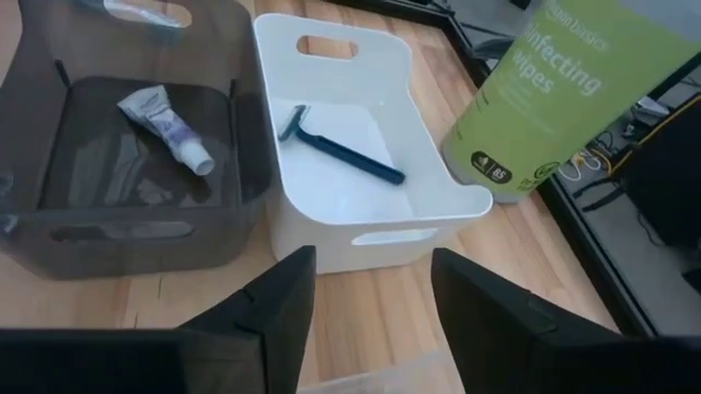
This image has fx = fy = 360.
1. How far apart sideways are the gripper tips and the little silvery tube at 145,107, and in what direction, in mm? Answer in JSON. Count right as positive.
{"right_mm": -161}
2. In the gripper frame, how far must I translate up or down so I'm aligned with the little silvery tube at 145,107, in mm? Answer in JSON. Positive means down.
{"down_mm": -27}
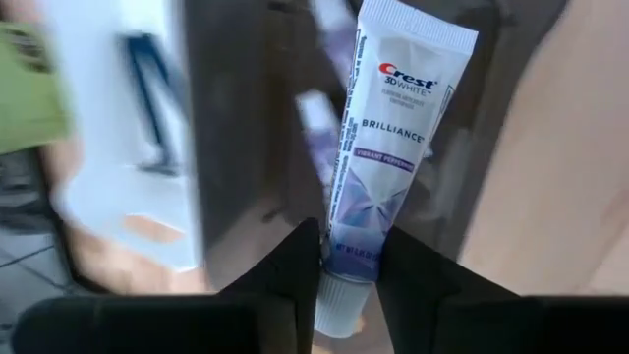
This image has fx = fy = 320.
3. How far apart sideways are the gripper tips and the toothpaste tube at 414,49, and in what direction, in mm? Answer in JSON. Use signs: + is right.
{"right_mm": 15}
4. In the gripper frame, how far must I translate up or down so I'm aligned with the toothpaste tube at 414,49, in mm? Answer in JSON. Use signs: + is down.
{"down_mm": -59}
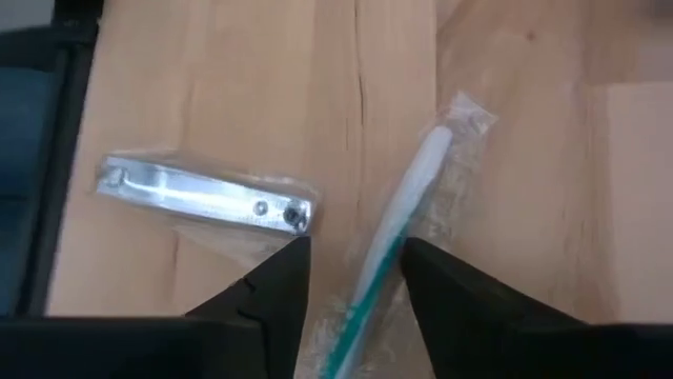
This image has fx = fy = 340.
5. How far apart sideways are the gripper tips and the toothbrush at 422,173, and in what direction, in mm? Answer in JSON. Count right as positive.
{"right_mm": 15}
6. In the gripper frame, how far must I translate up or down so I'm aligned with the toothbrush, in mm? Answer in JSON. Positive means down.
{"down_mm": -26}
